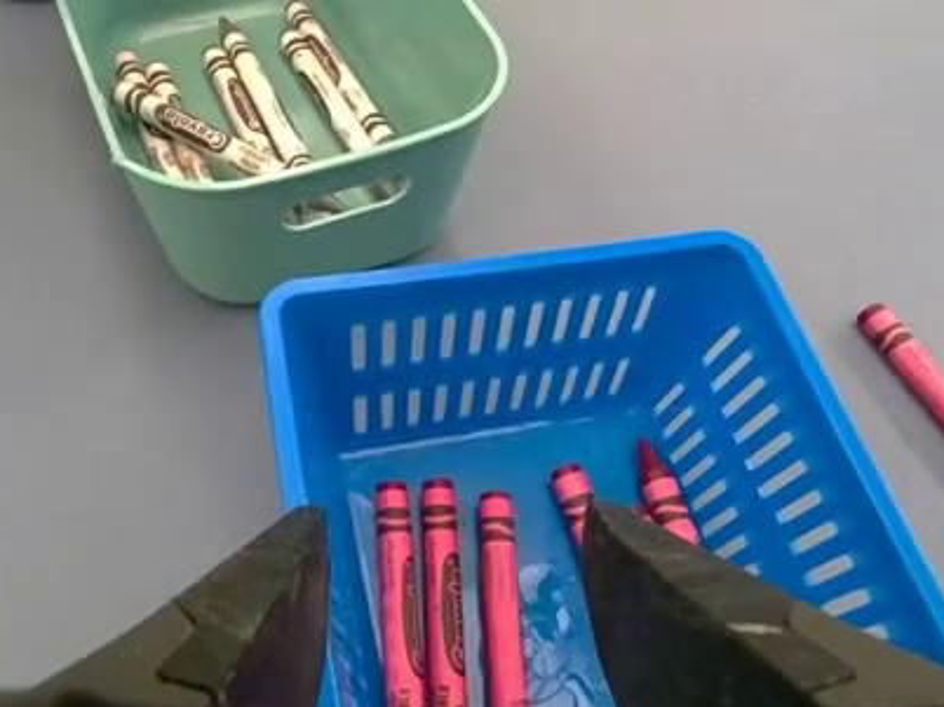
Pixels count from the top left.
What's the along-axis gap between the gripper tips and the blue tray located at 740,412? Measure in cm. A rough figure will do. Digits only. 7
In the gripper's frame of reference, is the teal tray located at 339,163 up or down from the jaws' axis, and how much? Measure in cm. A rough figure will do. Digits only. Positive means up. 5
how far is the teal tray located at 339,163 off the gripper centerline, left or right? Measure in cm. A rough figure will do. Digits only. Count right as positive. -2
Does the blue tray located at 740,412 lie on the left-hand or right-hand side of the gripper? right
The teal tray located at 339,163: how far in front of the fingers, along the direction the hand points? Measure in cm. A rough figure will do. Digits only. 9
